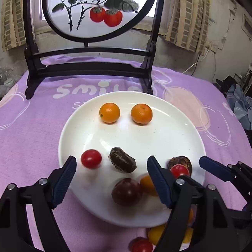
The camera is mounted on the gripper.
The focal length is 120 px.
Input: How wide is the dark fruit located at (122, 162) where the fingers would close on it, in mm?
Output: 26 millimetres.
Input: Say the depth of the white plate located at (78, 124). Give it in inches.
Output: 8.1 inches.
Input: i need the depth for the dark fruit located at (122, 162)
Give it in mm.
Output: 161 millimetres.
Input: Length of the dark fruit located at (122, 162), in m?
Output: 0.045 metres.
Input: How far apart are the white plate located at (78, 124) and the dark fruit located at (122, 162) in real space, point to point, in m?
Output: 0.102 metres.
